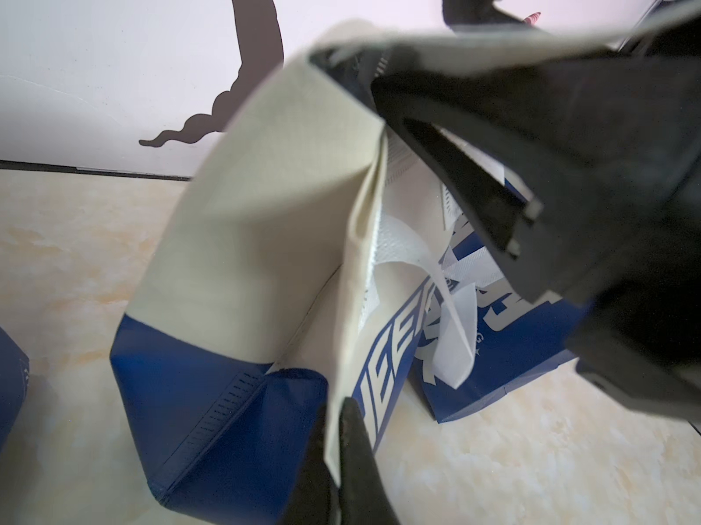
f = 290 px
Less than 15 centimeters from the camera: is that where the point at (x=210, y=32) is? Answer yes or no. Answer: No
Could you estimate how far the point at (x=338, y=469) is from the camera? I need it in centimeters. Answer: 6.8
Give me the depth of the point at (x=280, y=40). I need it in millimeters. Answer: 332
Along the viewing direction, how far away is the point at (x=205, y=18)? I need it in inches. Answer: 11.4
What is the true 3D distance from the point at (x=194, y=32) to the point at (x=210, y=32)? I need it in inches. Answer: 0.6
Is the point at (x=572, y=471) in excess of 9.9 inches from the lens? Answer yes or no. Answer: Yes
